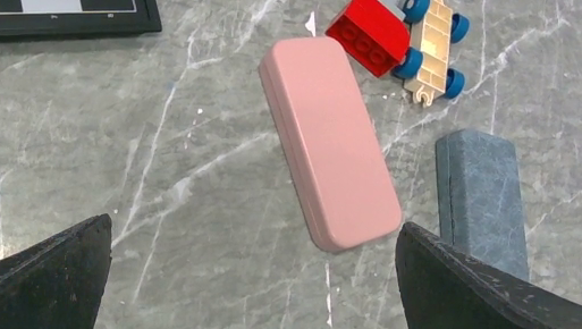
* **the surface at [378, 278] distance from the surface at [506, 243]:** 115 millimetres
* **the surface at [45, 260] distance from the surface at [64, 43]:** 265 millimetres
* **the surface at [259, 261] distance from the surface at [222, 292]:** 34 millimetres
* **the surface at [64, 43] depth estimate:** 327 millimetres
